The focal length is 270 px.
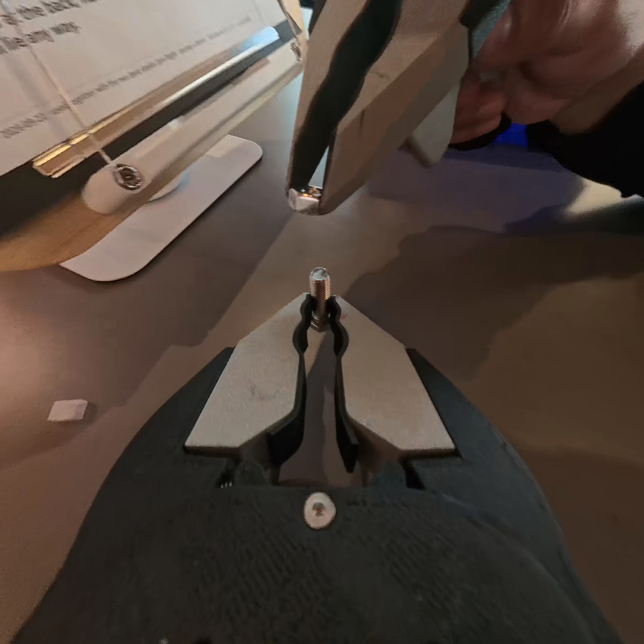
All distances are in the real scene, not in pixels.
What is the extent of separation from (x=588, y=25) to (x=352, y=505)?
0.20 m

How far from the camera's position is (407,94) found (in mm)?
87

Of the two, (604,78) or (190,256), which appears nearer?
(604,78)

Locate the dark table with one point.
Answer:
(505,348)

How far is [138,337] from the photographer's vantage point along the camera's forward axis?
18.9 centimetres

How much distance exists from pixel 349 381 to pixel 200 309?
15.8 centimetres

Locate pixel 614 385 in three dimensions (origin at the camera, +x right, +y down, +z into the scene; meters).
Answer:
(0.191, 0.041, 0.177)

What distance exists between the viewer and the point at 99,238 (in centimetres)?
13.7

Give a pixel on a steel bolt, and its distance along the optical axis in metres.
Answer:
(319,283), 0.125 metres

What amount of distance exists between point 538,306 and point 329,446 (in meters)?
0.19

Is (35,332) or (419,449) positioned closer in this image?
(419,449)

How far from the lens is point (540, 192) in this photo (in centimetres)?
28.0

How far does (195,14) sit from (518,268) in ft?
0.95

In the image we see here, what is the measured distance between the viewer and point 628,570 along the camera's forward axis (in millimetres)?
130

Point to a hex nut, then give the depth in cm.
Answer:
(304, 202), 10.9 cm

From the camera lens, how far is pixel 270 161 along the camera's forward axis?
0.986 ft

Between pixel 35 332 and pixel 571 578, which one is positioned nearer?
pixel 571 578

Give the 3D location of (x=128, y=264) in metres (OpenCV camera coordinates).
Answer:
(-0.156, -0.046, 0.218)

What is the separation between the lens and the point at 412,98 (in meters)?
0.09

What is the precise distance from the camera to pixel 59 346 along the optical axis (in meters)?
0.18
